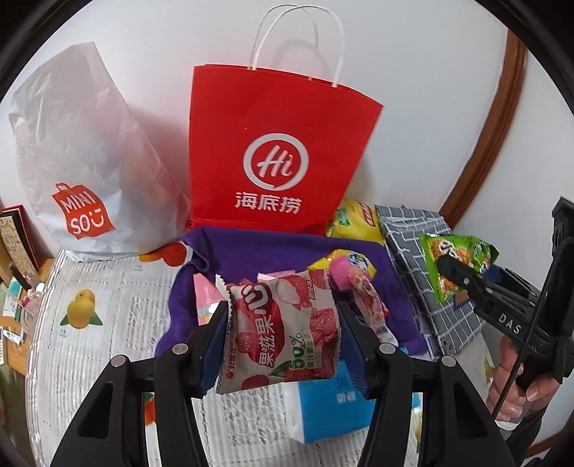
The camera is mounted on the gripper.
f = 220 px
With point x=323, y=414 set to zero depth, point x=461, y=343 sits at 11 cm.
With point x=197, y=87 set to zero depth, point x=221, y=161 sits at 8 cm.
With point x=263, y=251 set to zero depth, point x=408, y=235 sits at 7 cm.
Point x=398, y=194 has a depth from the camera of 50 cm.
The distance of point x=408, y=235 from point x=221, y=161 is about 41 cm.
